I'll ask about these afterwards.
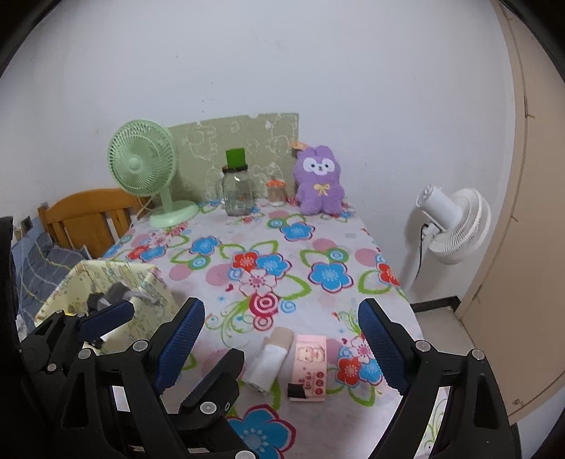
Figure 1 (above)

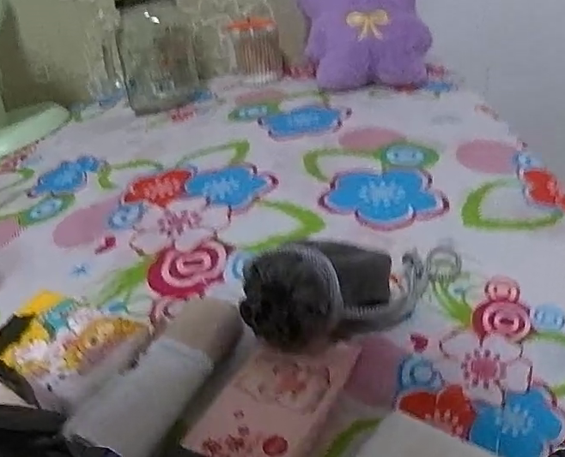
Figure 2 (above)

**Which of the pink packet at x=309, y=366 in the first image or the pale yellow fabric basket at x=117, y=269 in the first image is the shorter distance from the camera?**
The pink packet

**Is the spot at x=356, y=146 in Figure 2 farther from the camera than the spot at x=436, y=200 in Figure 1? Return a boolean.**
False

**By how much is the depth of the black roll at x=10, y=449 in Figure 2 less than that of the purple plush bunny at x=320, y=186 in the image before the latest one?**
0.421 m

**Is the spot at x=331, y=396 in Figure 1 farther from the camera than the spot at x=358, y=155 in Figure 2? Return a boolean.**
False

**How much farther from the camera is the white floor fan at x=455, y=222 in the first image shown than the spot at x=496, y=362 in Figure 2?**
0.340 m

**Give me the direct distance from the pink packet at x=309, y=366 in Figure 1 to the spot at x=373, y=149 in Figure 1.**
0.672 m

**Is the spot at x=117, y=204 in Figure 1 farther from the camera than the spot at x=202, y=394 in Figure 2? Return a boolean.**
True

